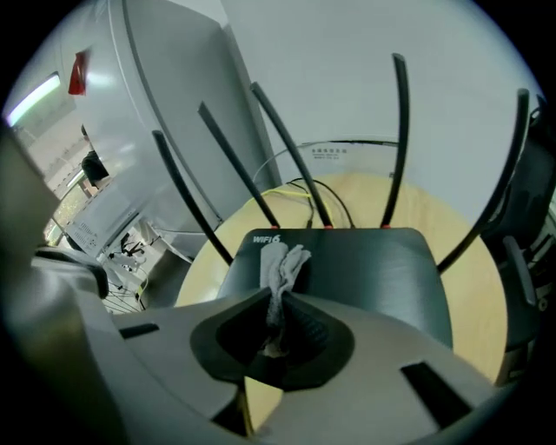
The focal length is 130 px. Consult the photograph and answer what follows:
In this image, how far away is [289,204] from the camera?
30.1cm

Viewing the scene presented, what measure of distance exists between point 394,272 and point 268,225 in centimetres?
22.0

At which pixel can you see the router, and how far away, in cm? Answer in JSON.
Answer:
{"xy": [366, 260], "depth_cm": 12.2}

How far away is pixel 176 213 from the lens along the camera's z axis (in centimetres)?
34.1

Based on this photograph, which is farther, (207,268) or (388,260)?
(207,268)

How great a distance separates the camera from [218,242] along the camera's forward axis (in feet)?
0.530

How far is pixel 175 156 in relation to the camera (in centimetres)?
23.6

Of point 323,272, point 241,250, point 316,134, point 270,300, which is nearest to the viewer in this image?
point 270,300

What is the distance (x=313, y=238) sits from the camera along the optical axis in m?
0.163

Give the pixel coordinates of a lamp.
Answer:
(34,97)

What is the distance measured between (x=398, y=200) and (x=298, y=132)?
335mm

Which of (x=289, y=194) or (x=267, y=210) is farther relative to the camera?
(x=289, y=194)

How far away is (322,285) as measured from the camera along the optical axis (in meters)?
0.118

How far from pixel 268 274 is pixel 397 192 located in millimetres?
167

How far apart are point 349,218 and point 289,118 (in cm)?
34.9

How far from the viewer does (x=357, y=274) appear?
11.5 cm

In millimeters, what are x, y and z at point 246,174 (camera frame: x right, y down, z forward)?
(-39, -57, 157)

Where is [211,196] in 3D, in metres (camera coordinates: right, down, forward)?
(-0.194, -0.068, 0.359)

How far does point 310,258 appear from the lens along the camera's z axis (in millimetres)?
144
